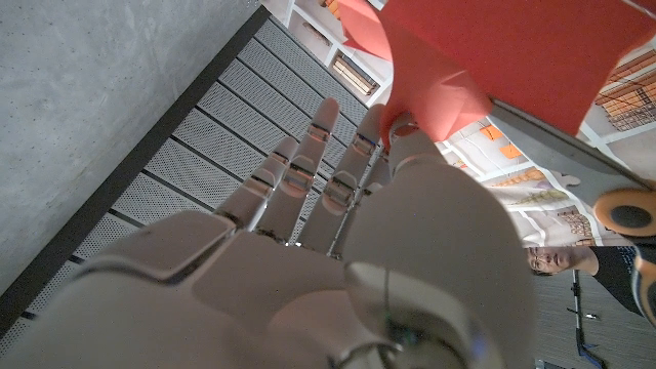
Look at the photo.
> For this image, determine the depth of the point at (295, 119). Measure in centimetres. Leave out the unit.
151
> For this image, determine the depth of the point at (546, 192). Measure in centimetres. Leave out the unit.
78
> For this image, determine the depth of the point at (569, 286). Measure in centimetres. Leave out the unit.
153
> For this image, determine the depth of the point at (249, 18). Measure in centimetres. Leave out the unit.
147
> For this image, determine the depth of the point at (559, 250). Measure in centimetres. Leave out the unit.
96
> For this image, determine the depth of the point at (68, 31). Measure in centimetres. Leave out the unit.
54
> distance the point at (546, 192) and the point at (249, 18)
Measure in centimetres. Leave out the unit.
177
